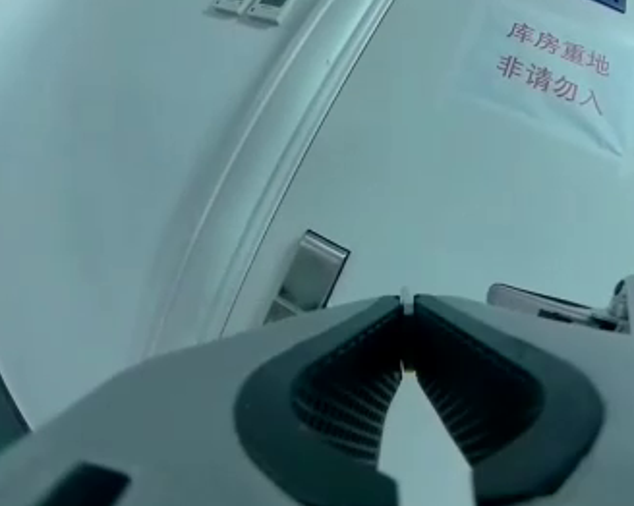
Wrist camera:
Input: What's the camera depth reading for the spot at (474, 107)? Roughly is fine.
Output: 327 mm
Input: depth from camera for the spot at (404, 147)
Roughly is fine.
Output: 367 mm
Input: 200 mm — is the spot at (250, 313) closer than that to the camera? (yes/no)
Output: No
Input: How far is the spot at (250, 313) from the spot at (312, 209)? Roughly is fine.
Output: 176 mm
